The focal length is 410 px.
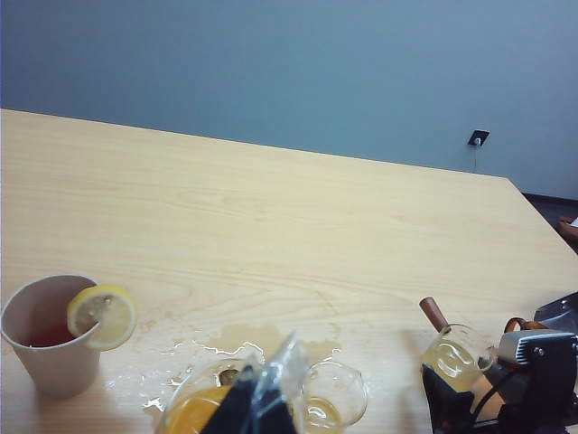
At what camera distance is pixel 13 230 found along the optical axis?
49.9 centimetres

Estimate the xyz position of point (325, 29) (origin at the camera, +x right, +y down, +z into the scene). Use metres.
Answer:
(0.122, -0.797, 1.739)

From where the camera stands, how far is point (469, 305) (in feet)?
1.919

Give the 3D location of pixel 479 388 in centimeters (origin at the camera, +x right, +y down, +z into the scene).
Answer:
(18.3, 17.1, 41.4)

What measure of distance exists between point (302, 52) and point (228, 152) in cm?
120.0

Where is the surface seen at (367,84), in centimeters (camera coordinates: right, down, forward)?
(33.3, -63.2, 194.5)

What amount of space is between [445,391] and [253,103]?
168.9 cm

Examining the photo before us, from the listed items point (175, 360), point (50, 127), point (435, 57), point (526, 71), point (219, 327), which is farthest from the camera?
point (526, 71)

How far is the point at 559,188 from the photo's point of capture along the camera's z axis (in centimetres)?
262.8

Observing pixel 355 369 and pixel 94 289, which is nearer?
pixel 94 289

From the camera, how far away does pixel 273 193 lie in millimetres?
684

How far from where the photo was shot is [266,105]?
75.48 inches

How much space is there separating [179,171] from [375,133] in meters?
1.624

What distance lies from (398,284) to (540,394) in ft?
0.845

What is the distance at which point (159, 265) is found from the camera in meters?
0.510

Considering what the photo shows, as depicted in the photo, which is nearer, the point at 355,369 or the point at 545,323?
the point at 355,369

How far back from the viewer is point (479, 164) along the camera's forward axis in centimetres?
240.7

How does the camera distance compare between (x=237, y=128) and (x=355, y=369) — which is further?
(x=237, y=128)

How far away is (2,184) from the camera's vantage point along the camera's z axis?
554mm

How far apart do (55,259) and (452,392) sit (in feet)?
1.489

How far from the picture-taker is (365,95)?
1980mm

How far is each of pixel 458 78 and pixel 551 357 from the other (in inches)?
76.83

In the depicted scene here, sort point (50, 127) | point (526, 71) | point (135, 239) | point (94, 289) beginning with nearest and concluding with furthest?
point (94, 289) → point (135, 239) → point (50, 127) → point (526, 71)
